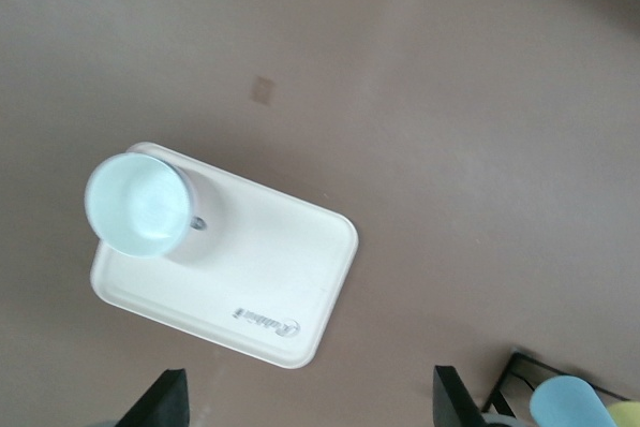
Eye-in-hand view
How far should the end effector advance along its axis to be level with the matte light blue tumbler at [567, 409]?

Around 10.2 inches to go.

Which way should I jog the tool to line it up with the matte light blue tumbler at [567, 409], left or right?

Going by the photo, right.

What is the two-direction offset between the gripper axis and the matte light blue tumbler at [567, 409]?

Go 9.9 inches to the right and 6.4 inches down.

